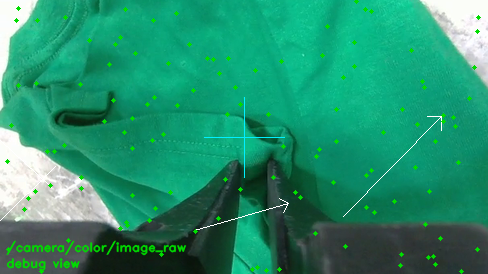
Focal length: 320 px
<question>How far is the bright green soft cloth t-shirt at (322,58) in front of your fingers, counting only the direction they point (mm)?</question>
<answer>20 mm.</answer>
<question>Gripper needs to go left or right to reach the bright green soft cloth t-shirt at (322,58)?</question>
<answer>Right.</answer>
